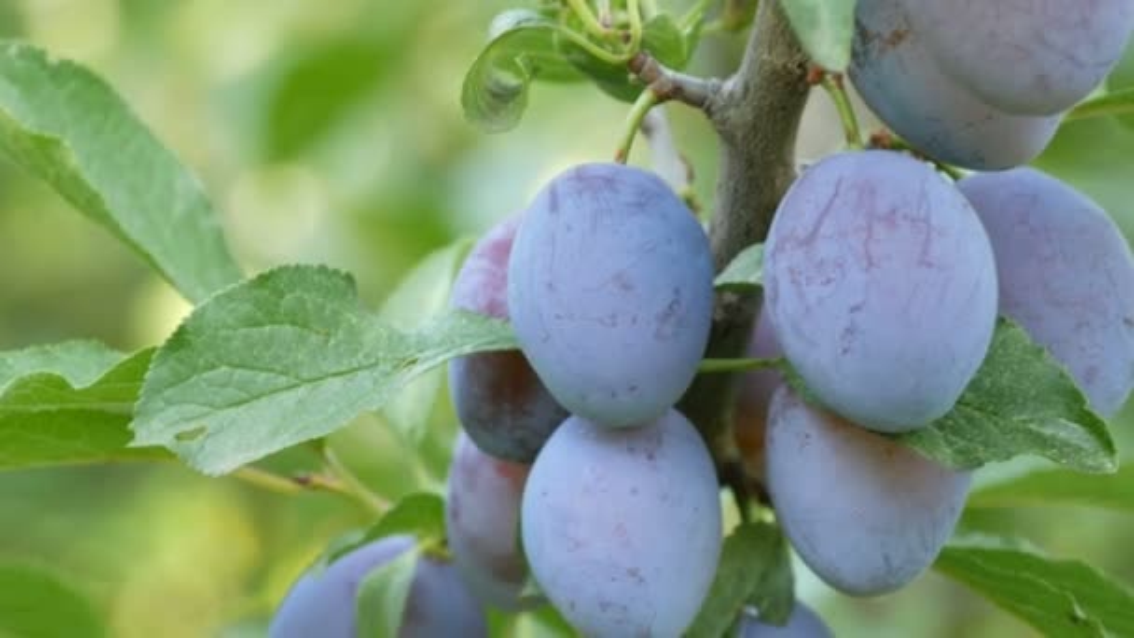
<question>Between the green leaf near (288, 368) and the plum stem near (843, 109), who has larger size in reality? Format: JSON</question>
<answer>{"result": "green leaf"}</answer>
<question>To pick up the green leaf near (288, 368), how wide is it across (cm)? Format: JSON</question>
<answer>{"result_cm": 2.8}</answer>
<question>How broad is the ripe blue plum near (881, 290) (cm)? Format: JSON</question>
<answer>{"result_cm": 3.5}</answer>
